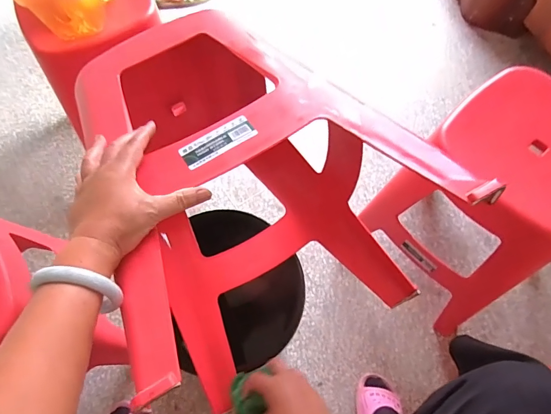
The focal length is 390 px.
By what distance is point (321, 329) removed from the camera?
99.9 centimetres

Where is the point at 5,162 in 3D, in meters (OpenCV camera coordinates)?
(-0.840, -0.137, 1.165)

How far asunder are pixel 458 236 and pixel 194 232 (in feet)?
2.537

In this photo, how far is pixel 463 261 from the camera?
43.41 inches

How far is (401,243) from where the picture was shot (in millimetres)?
903

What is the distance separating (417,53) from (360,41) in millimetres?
216

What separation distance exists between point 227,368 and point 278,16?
1.399 meters

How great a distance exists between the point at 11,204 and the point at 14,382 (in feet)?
3.592

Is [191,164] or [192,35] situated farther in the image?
[192,35]

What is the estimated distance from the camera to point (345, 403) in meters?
0.927

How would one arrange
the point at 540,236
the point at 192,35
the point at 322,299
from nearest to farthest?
1. the point at 192,35
2. the point at 540,236
3. the point at 322,299

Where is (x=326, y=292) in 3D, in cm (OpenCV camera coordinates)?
(13.2, 22.4, 104.1)

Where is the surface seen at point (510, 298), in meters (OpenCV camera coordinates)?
(0.589, 0.232, 1.031)

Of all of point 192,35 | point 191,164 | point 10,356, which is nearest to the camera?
point 10,356

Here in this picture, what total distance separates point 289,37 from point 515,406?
1424mm

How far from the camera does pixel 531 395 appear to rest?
43.9 centimetres

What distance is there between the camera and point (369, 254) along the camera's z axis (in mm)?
681

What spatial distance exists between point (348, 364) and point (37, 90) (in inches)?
51.08

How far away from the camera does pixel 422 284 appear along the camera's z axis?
3.480ft

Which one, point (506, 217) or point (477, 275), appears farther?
point (477, 275)

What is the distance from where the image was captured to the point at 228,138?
431mm

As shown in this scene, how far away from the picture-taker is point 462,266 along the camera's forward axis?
3.608 ft

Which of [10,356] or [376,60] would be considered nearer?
[10,356]
